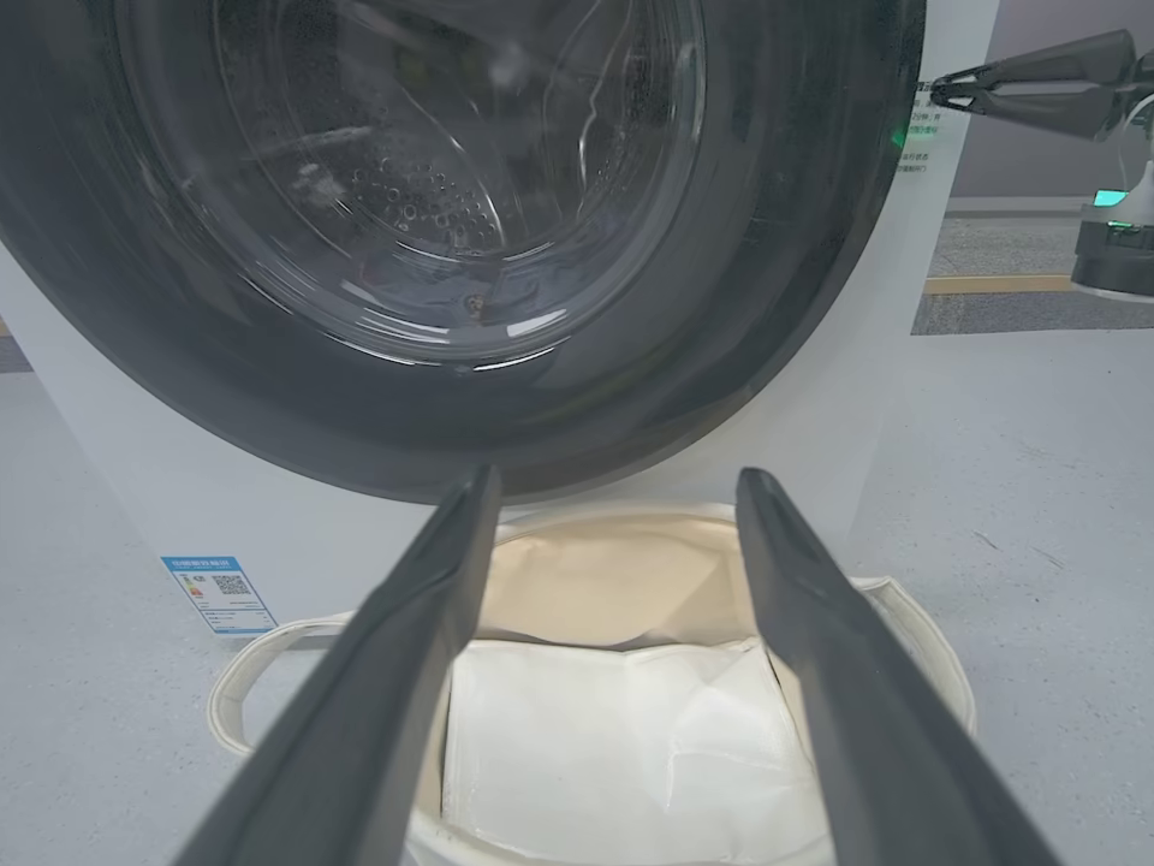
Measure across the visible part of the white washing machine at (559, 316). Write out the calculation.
Actual span ~ 58.3 cm
Edge pixels: (4, 316), (911, 316)
Span in pixels = 911 - 4 = 907 px
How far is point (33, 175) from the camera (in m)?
0.282
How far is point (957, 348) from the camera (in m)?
1.104
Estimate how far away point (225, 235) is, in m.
0.349
